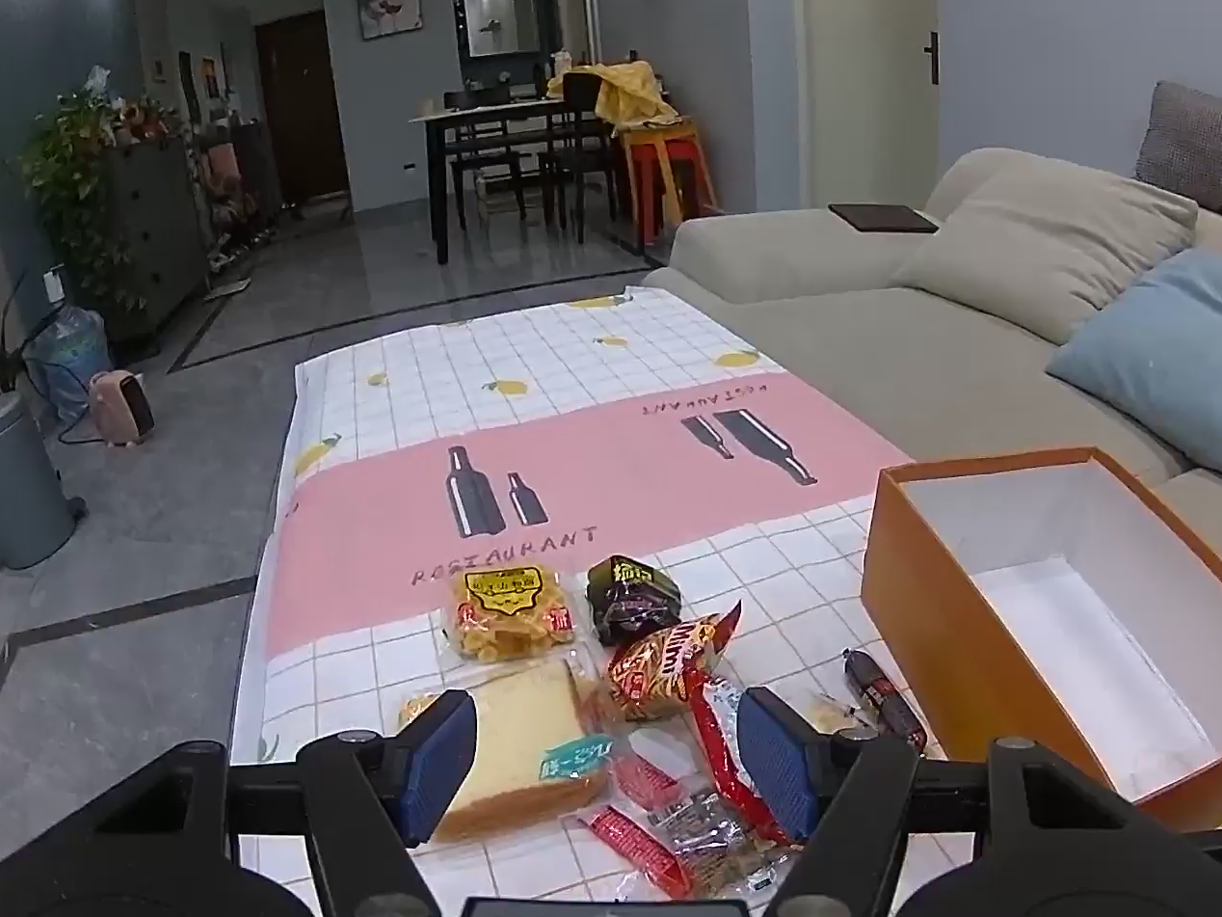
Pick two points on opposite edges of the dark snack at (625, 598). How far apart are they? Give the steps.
Real size ≈ 6.6 cm
Endpoints: (591, 610), (673, 582)
Apparent size = √((673 − 591)² + (610 − 582)²) = 87 px
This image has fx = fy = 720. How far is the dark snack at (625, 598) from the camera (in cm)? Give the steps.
Depth = focal length × real size ÷ apparent size = 720 × 6.6 ÷ 87 = 54.6 cm
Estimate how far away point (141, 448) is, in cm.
182.9
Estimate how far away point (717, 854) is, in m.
0.34
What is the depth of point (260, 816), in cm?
8.5
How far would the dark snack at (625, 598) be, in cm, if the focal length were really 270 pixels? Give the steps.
Depth = focal length × real size ÷ apparent size = 270 × 6.6 ÷ 87 = 20.5 cm
